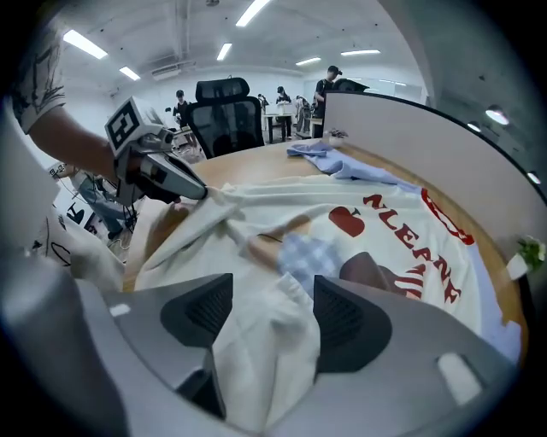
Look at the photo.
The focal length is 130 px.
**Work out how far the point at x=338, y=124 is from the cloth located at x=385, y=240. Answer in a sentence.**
It's about 64.7 cm.

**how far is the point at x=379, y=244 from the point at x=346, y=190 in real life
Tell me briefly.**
~11.4 cm

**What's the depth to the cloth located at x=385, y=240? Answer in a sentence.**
The cloth located at x=385, y=240 sits about 14.4 cm away.

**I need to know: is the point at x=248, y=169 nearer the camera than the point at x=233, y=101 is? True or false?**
True

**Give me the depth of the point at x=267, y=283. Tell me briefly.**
Somewhere near 11.8 cm.

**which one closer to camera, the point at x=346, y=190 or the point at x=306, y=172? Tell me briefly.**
Closer: the point at x=346, y=190

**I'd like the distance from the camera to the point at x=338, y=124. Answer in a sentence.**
The camera is 53.5 cm from the point at x=338, y=124.

